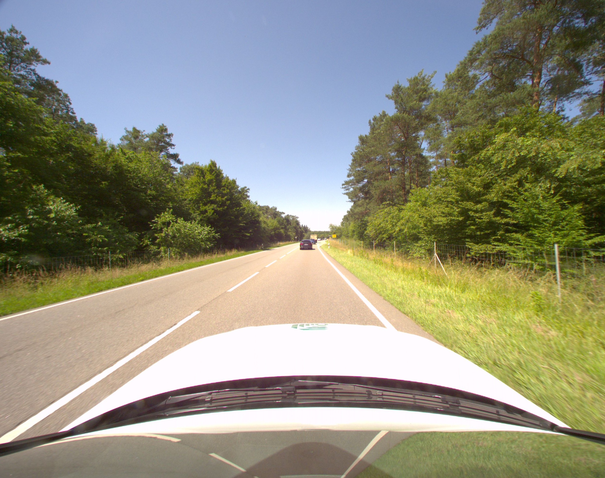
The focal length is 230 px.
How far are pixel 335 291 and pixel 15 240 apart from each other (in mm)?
13912

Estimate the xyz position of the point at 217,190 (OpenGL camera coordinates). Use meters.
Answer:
(-12.38, 6.42, -31.42)

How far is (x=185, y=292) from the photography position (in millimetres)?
6760

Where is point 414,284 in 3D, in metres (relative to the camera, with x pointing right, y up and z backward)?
(3.41, -1.46, -7.14)

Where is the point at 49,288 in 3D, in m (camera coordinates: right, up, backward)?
(-9.16, -1.79, -8.07)

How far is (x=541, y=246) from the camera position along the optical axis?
787 centimetres

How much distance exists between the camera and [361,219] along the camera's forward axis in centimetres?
3470

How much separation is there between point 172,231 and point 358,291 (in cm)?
1864

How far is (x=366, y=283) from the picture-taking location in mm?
7512

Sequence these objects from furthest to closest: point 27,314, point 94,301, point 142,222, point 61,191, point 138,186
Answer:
1. point 142,222
2. point 138,186
3. point 61,191
4. point 94,301
5. point 27,314

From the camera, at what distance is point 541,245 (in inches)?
309

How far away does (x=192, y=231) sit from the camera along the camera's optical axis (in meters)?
22.1

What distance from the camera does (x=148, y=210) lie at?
24.0 metres

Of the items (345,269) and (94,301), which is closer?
(94,301)

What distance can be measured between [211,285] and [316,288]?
142 inches

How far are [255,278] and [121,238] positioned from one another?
11478 mm

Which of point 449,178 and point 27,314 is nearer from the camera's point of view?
point 27,314

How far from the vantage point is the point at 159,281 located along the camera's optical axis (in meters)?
8.65

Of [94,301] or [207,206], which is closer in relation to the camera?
[94,301]

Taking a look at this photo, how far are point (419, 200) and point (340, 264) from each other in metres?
11.8

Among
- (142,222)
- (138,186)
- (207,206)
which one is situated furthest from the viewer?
(207,206)

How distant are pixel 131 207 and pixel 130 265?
40.1ft

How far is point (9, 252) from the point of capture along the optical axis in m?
9.33
